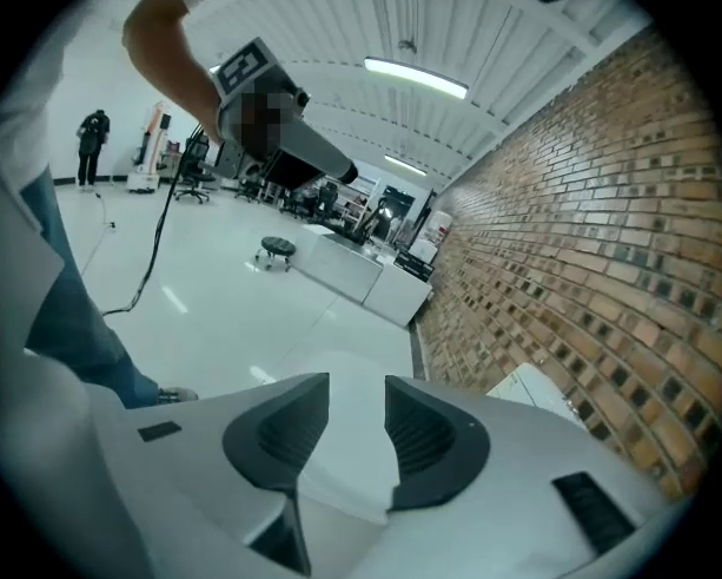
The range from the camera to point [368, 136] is 3.7 m.
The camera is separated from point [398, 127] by 2.9 m.
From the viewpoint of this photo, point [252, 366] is 0.7 m away.
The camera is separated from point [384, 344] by 1.4 m.
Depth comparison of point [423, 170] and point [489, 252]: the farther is point [423, 170].
